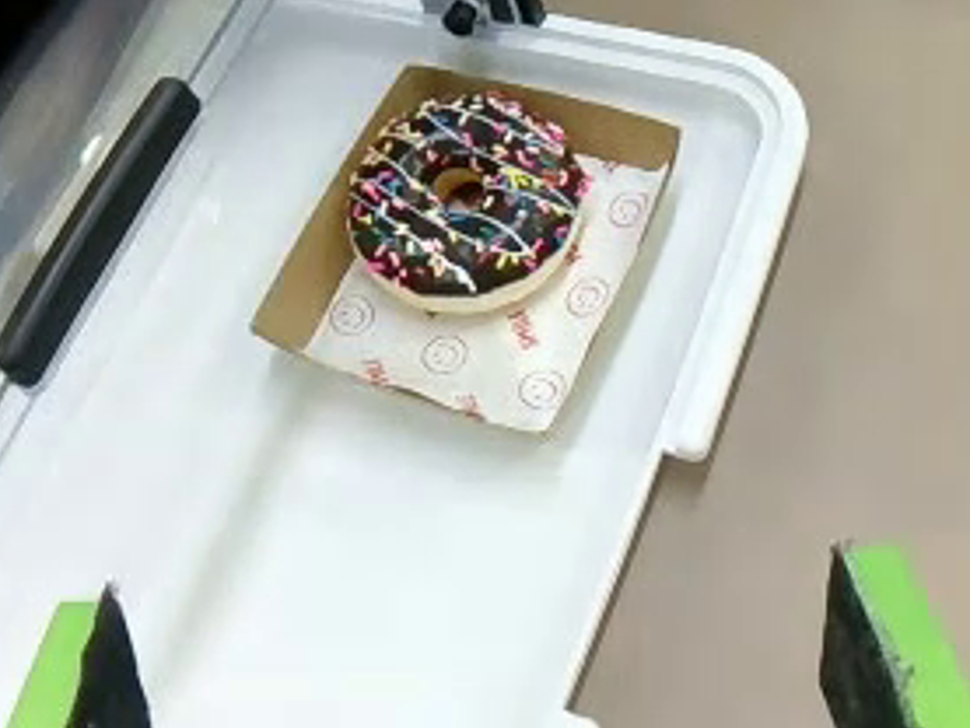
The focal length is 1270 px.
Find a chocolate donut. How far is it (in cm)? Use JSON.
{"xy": [470, 187], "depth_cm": 49.7}
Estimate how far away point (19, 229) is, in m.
0.359
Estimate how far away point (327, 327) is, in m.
0.499
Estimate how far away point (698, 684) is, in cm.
41.6
